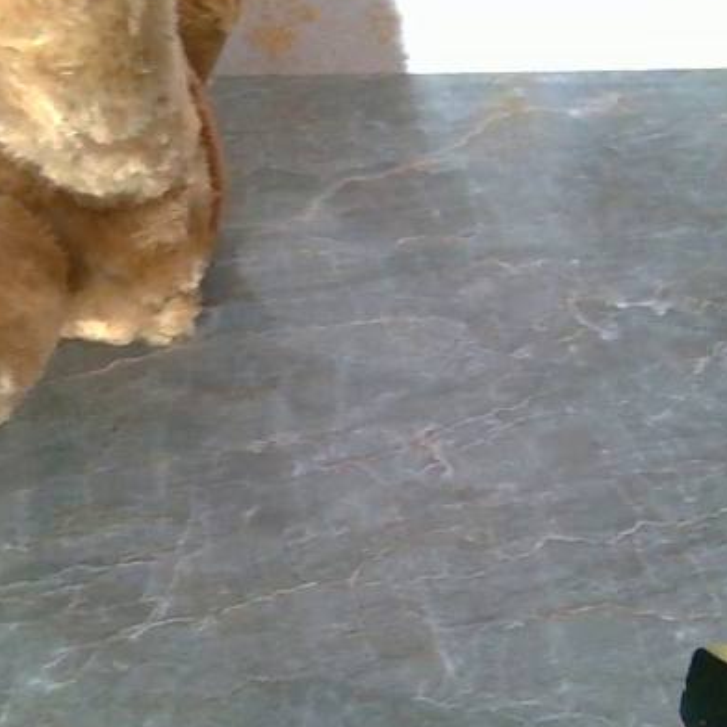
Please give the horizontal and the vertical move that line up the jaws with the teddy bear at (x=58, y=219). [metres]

left: 0.088 m; up: 0.026 m

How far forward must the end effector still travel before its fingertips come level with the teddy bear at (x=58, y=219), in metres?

0.176 m

